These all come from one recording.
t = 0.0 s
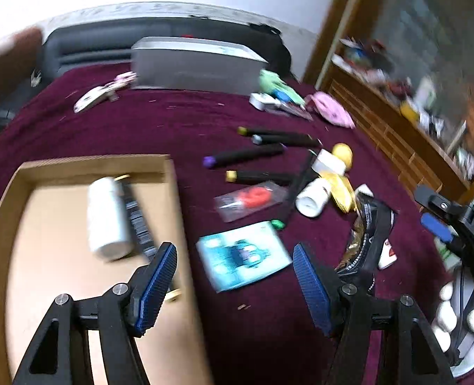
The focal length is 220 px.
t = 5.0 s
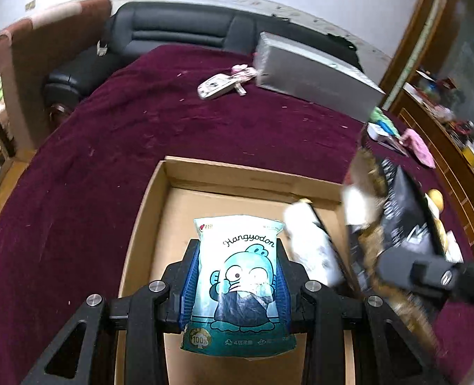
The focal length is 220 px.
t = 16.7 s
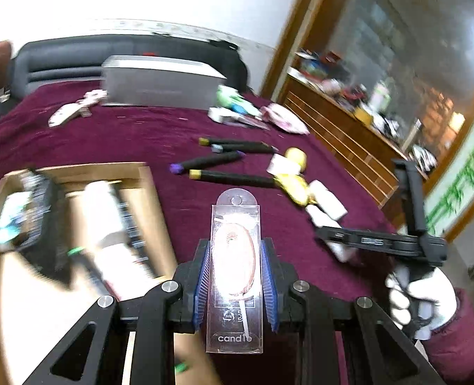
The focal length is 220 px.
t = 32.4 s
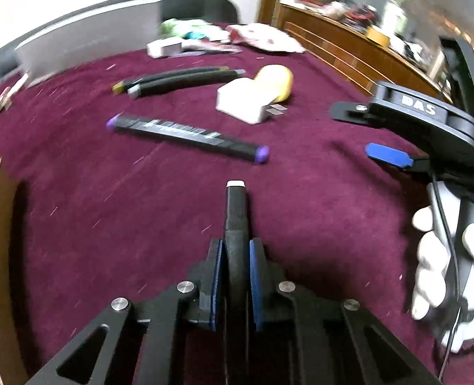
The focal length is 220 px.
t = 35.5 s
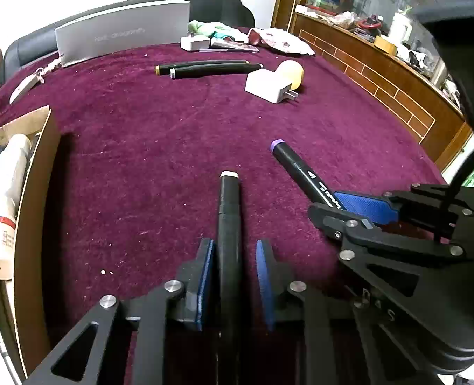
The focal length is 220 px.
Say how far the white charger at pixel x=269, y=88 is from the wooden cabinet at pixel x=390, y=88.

78.2 cm

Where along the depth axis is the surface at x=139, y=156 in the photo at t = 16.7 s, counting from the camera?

31.0 cm

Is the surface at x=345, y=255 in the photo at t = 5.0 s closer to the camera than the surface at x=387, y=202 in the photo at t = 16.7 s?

Yes

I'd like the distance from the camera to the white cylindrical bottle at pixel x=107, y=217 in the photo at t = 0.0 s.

16.7 cm

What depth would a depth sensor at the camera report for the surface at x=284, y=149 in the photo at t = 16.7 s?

49.7 cm

